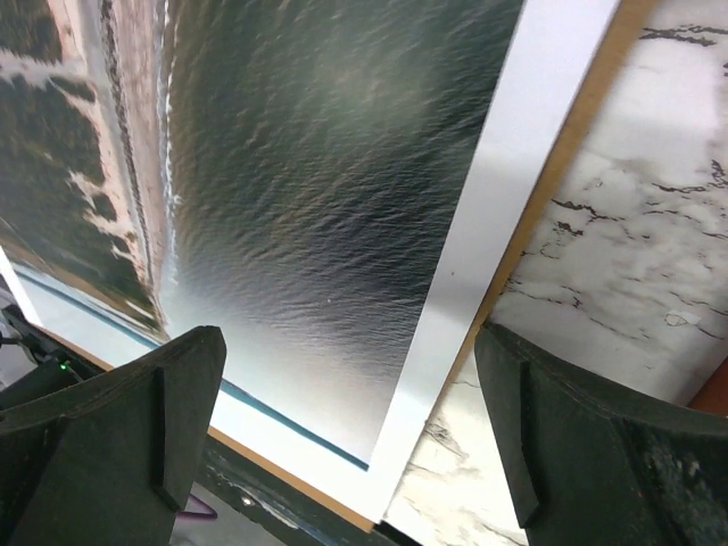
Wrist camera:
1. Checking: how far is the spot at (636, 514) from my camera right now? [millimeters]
Approximately 64 millimeters.
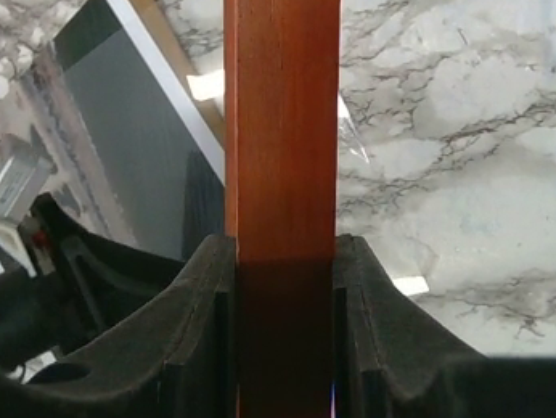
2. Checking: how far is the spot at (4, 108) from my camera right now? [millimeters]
Approximately 558 millimeters.
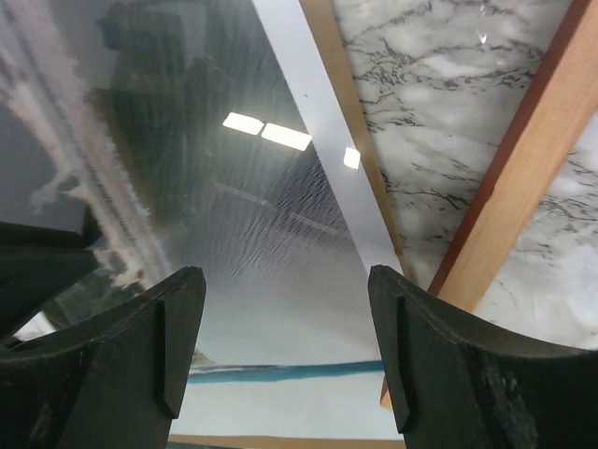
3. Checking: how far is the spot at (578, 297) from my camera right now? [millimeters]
Approximately 153 millimeters.
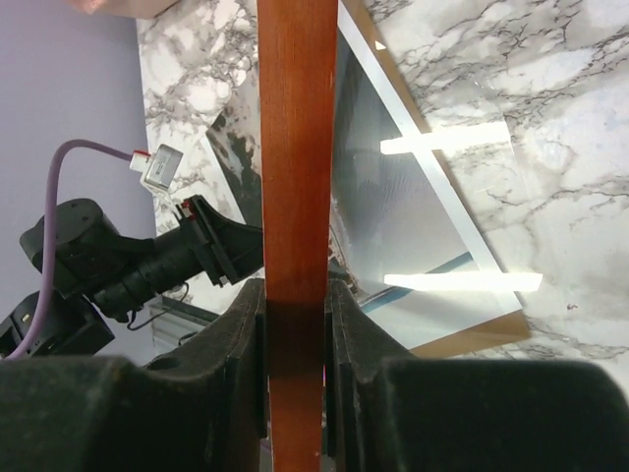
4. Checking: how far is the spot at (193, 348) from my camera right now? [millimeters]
Approximately 83 millimeters.
